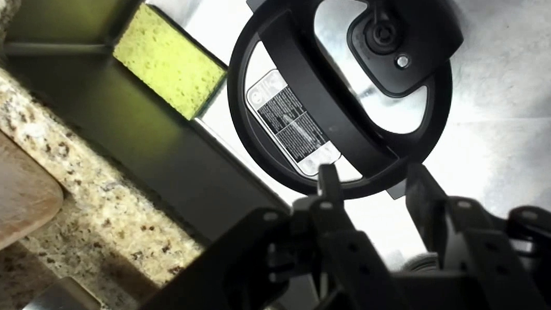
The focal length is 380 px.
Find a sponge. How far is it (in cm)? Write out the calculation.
Pixel: (170, 63)
Opposite edges: (127, 28), (209, 97)
Size in pixels = √((209 − 127)² + (97 − 28)²) = 107 px
True size ≈ 11.8 cm
Depth = focal length × true size ÷ size in pixels = 380 × 11.8 ÷ 107 = 41.9 cm
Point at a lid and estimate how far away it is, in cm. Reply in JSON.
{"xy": [324, 96], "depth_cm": 30.9}
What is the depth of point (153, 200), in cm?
30.4
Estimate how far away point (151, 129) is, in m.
0.38
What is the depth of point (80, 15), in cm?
37.8
